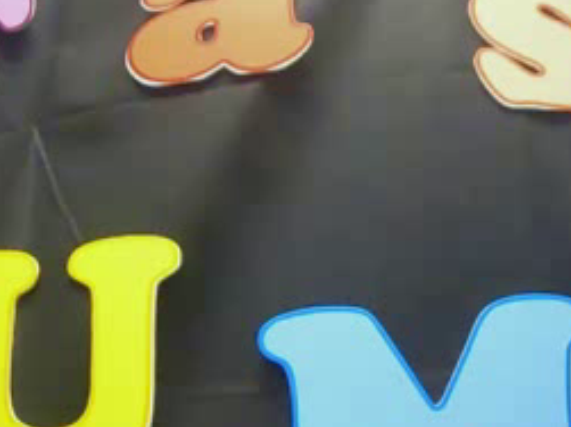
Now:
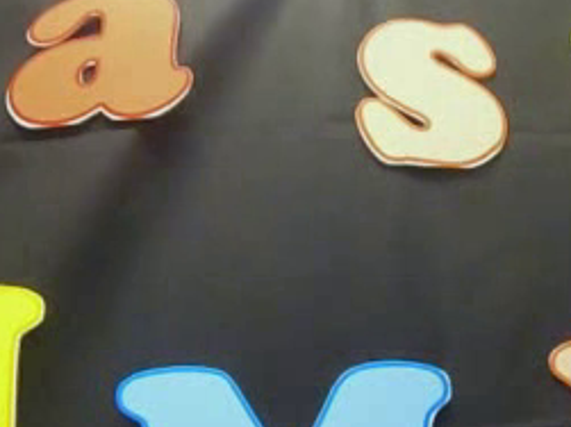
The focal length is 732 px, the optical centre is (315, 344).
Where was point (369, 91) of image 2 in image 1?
[484, 42]
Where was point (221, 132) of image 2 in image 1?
[343, 86]
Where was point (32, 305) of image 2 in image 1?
[169, 253]
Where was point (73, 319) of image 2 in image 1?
[207, 268]
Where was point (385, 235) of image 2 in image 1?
[512, 176]
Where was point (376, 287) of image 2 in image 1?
[508, 225]
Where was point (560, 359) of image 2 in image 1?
out of view
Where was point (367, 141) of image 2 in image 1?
[488, 87]
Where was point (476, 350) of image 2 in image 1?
out of view
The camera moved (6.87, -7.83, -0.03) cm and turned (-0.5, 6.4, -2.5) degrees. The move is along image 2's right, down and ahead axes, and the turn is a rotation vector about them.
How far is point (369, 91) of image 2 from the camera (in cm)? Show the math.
In image 1: (484, 42)
Lens distortion: too large to triangulate
Estimated depth ≈ 86.1 cm
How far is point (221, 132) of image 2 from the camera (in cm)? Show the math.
In image 1: (343, 86)
Lens distortion: too large to triangulate
Estimated depth ≈ 83.7 cm
